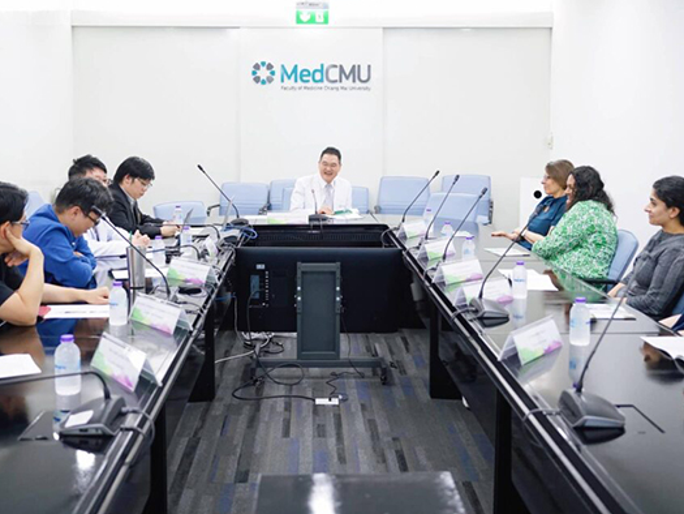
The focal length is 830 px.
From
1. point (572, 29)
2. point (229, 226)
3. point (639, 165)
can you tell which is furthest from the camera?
point (572, 29)

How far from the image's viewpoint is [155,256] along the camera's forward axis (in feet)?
12.5

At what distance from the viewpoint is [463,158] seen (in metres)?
8.35

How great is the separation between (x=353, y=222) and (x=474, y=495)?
280 centimetres

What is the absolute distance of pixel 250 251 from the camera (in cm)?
447

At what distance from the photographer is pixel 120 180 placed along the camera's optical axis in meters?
5.05

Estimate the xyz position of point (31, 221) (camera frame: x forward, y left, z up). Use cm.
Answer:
(347, 130, 15)

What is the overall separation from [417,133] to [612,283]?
441 cm

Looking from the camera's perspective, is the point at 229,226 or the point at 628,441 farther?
the point at 229,226

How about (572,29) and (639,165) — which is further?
(572,29)

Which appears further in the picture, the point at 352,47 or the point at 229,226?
the point at 352,47

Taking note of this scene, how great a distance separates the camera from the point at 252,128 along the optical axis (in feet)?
26.9

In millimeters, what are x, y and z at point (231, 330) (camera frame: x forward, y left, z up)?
(5258, 704, -468)

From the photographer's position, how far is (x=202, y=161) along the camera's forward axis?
325 inches

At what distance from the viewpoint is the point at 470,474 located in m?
3.20

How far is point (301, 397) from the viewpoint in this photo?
412 centimetres

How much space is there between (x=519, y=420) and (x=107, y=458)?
105cm

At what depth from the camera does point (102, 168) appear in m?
4.94

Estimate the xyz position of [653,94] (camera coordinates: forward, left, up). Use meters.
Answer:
(5.99, -2.25, 1.17)

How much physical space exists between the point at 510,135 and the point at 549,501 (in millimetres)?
6727

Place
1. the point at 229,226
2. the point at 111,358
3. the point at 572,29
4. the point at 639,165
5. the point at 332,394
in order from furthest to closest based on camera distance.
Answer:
1. the point at 572,29
2. the point at 639,165
3. the point at 229,226
4. the point at 332,394
5. the point at 111,358

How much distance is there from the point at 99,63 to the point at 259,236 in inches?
150

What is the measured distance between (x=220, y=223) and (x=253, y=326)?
4.34ft
